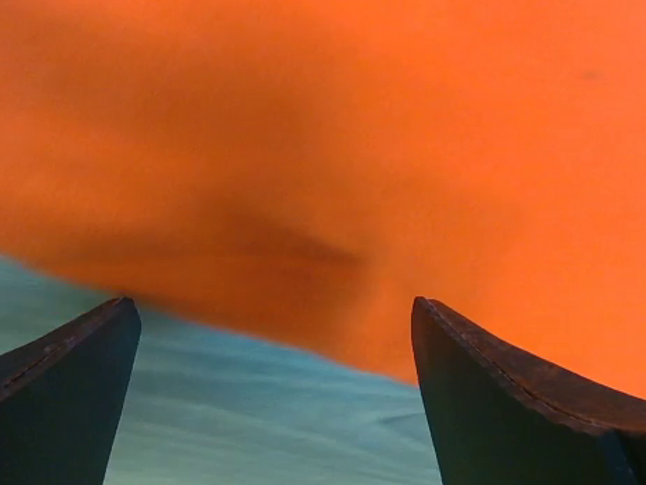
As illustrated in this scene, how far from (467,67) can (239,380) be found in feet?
0.382

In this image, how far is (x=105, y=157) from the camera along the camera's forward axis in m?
0.138

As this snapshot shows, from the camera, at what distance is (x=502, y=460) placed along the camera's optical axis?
0.092 meters

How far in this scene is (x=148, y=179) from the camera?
5.64 inches

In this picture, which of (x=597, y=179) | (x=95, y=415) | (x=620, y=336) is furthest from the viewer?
(x=620, y=336)

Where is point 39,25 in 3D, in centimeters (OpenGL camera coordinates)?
(-6.6, 5.1, -12.4)

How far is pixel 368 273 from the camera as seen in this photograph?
17.2cm

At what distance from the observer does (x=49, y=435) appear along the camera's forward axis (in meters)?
0.097

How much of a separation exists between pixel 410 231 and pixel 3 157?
4.50 inches

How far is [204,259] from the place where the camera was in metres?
0.156

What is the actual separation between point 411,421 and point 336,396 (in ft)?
0.109

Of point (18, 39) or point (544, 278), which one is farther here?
point (544, 278)

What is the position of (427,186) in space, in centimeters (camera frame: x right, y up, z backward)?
(3.1, 1.7, -16.6)

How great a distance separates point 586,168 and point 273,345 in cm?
11.6

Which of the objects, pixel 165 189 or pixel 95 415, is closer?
pixel 95 415

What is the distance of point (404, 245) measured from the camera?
0.563ft

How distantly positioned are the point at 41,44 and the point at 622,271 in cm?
19.8

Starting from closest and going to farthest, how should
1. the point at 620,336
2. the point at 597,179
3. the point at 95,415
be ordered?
the point at 95,415, the point at 597,179, the point at 620,336

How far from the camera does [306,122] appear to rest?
0.490 feet

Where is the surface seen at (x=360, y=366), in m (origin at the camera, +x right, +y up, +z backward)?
(0.012, -0.042, -0.184)

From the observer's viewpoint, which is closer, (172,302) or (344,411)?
(172,302)

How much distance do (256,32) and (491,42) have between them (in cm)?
6.7

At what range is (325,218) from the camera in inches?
6.34
